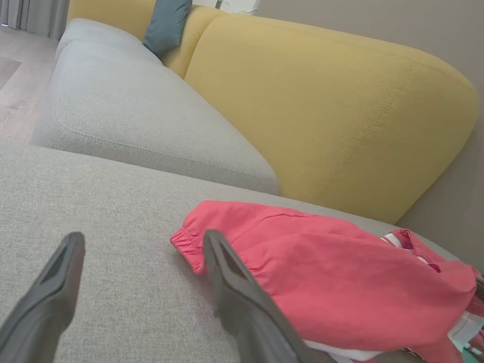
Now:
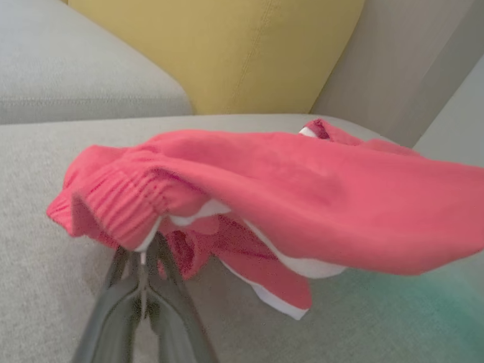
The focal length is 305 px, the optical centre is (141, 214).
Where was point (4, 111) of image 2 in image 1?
[127, 153]
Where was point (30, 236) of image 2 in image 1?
[156, 248]
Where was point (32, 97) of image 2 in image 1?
[151, 148]
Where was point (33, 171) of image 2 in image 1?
[159, 204]
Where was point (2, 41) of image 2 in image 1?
[136, 100]
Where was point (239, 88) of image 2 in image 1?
[329, 185]
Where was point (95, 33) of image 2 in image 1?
[206, 109]
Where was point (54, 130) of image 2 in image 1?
[172, 178]
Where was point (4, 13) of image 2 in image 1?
[139, 78]
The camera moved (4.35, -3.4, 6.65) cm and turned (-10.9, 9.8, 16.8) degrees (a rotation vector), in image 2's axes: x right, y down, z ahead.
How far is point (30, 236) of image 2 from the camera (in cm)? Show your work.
Same point in image 1: (156, 248)
Lens distortion: small
Without the rotation = (156, 248) rotated by (10.9, -9.8, -16.8) degrees = (105, 192)
Disparity in x = 105 - 30 = 75 px
Pixels from centre = 105 - 141 = -36 px
Depth = (focal length * move right - pixels from centre * move ahead) / disparity = (305 * 4.35 - (-36) * 6.65) / 75 = (1326.75 - (-239.4)) / 75 = 1566.15 / 75 = 20.9 cm
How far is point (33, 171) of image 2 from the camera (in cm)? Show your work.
Same point in image 1: (159, 204)
Lens distortion: small
Without the rotation = (159, 204) rotated by (10.9, -9.8, -16.8) degrees = (95, 148)
Disparity in x = 95 - 33 = 62 px
Pixels from centre = 95 - 141 = -46 px
Depth = (focal length * move right - pixels from centre * move ahead) / disparity = (305 * 4.35 - (-46) * 6.65) / 62 = (1326.75 - (-305.9)) / 62 = 1632.65 / 62 = 26.3 cm
